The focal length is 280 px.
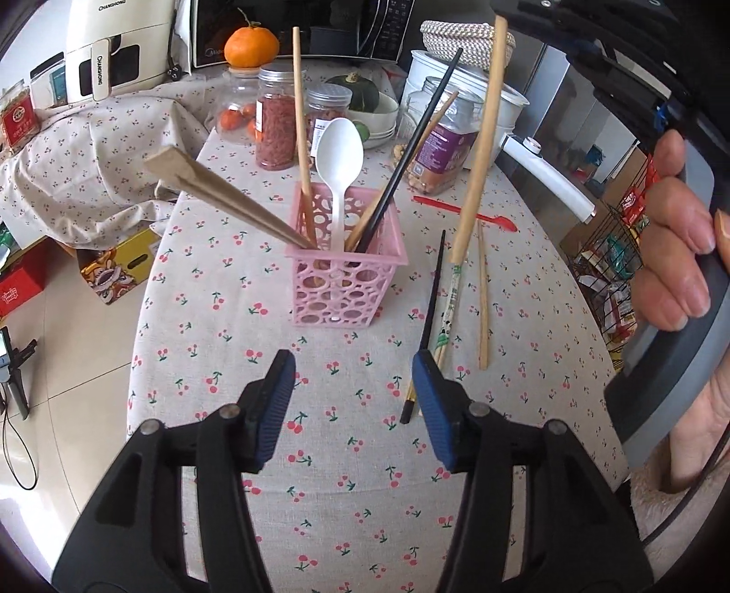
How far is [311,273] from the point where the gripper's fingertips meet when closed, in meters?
0.07

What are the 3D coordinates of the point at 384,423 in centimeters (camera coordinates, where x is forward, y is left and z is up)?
(20.6, -2.6, -11.0)

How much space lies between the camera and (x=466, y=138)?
0.32m

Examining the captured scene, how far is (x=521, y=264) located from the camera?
35.3 centimetres

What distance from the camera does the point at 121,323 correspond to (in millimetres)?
480

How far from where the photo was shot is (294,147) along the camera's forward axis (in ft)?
1.13

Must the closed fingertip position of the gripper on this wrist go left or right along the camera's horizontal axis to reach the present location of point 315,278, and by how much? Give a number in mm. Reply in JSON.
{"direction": "left", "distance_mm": 25}

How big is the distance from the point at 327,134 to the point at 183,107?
413 mm

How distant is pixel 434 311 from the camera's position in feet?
0.90

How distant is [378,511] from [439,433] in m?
0.15

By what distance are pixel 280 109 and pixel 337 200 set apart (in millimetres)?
190

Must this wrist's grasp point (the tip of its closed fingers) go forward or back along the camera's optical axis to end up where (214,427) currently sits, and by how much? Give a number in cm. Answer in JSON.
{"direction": "back", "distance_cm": 6.7}

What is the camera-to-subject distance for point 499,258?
348mm

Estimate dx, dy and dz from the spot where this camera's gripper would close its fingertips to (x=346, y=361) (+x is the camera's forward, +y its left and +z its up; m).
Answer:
(0.102, 0.005, -0.028)

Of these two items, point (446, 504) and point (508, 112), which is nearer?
point (446, 504)

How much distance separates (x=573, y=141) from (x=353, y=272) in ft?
3.24

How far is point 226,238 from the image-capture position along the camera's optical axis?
0.909ft

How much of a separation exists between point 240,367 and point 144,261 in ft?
1.66

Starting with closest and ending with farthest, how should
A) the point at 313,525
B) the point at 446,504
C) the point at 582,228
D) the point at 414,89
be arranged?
the point at 313,525 → the point at 446,504 → the point at 414,89 → the point at 582,228

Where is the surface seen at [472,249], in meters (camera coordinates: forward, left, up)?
(0.347, -0.160, 0.049)

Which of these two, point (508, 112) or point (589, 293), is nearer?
point (508, 112)

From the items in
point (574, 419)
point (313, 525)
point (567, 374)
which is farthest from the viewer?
point (567, 374)

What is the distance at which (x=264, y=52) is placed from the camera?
28.1 cm

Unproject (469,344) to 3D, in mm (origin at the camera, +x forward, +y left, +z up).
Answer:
(262, -118, -58)

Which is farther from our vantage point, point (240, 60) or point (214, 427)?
point (240, 60)

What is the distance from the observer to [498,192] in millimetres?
453

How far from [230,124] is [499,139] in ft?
1.49
